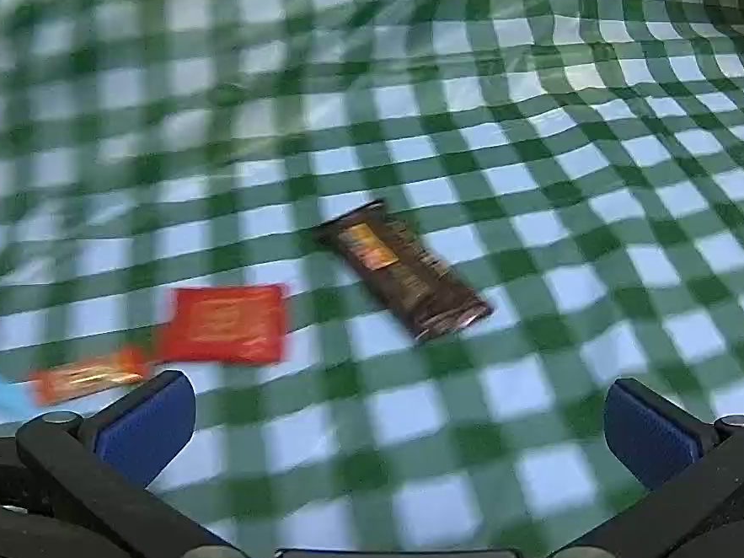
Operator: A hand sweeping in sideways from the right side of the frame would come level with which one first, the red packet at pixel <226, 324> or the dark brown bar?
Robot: the dark brown bar
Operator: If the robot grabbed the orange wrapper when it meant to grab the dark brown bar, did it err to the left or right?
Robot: left
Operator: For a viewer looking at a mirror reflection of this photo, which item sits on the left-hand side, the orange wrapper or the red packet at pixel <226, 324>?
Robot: the red packet
